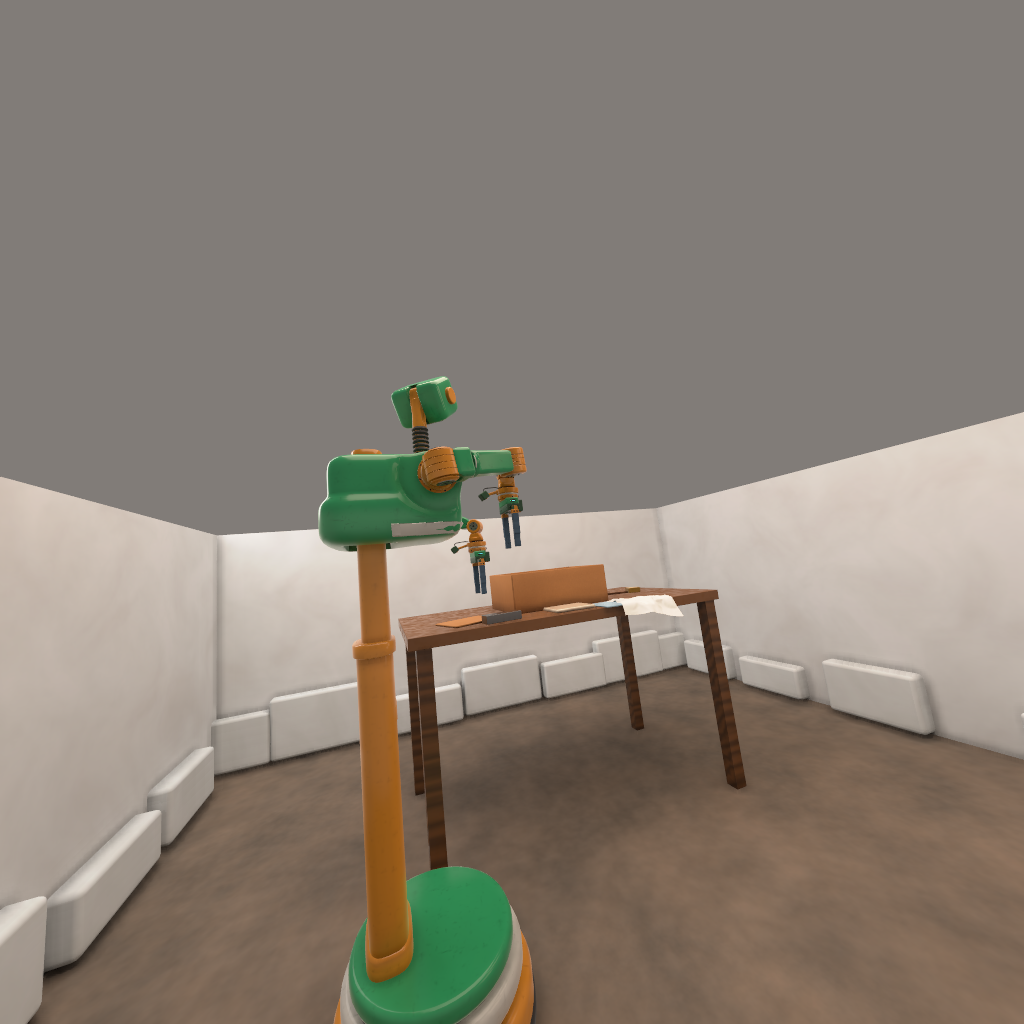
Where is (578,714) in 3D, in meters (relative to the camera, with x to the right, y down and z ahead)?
(0.423, 1.288, 2.421)

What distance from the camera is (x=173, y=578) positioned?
1.815 metres

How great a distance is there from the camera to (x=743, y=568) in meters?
2.638

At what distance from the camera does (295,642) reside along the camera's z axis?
236.9 cm

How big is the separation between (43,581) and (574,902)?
1.807 metres

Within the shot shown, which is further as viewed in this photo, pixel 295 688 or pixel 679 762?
pixel 295 688

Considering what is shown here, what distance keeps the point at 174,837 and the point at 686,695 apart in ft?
8.962

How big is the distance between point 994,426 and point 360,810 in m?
3.084

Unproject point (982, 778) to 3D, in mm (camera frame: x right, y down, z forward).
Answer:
(1771, 1003, 1432)

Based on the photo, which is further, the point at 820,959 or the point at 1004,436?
the point at 1004,436

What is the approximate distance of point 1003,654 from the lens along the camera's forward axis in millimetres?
1549

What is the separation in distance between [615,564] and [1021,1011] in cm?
250.9

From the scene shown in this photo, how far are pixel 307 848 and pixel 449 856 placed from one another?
577mm

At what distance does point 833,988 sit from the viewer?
82.4 cm

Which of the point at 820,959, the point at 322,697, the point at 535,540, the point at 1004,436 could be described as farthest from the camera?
the point at 535,540

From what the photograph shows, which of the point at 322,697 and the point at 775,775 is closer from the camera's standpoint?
the point at 775,775

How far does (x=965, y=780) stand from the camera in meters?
1.431

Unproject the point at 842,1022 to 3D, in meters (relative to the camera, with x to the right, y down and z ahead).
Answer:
(0.665, 1.027, 0.766)

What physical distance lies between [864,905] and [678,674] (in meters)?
2.033

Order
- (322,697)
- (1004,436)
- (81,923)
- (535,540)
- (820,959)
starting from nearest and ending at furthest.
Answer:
(820,959) < (81,923) < (1004,436) < (322,697) < (535,540)

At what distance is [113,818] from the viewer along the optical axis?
1.339 meters

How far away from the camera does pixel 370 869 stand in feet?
2.562

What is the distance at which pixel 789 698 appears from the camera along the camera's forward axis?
2.321 meters
